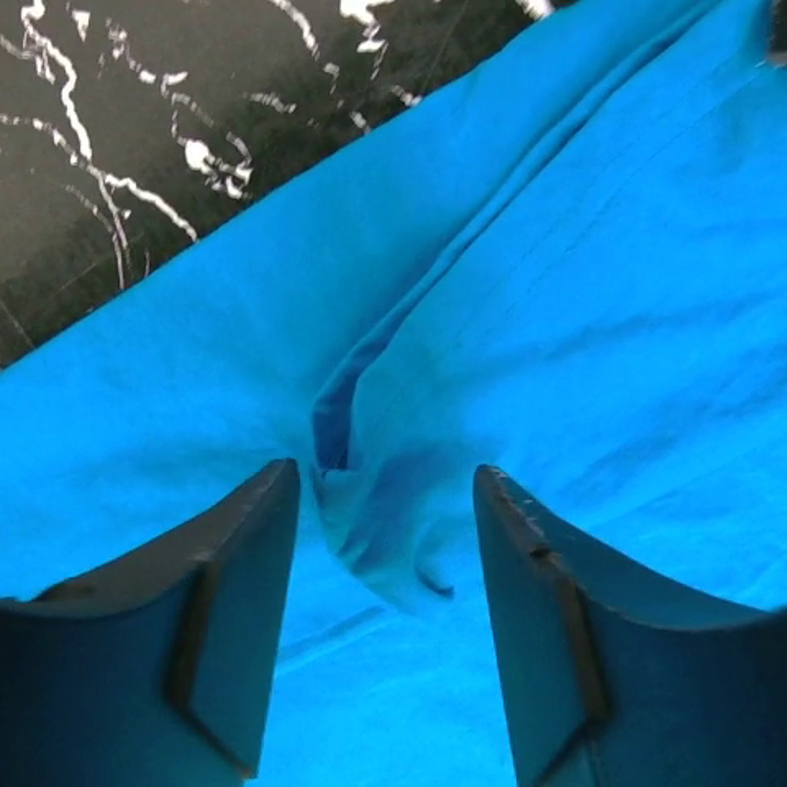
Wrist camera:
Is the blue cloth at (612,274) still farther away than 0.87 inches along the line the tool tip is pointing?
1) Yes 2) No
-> 1) Yes
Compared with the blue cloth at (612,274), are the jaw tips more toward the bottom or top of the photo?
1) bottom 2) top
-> 1) bottom
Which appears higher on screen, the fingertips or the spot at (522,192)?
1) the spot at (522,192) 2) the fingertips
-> 1) the spot at (522,192)
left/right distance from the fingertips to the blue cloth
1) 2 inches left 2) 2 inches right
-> 2) 2 inches right
